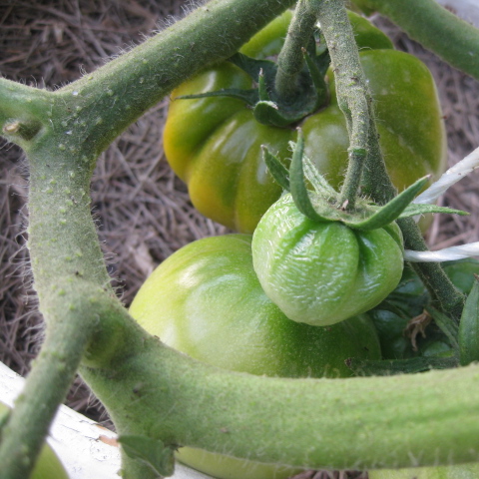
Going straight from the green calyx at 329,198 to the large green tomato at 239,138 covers 8 cm.
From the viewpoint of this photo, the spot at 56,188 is 21 cm away.
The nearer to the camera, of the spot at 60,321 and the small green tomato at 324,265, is the spot at 60,321.
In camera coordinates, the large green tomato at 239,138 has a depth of 27 cm.
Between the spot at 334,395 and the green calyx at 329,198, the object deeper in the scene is the green calyx at 329,198.
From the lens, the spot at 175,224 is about 35 cm away.
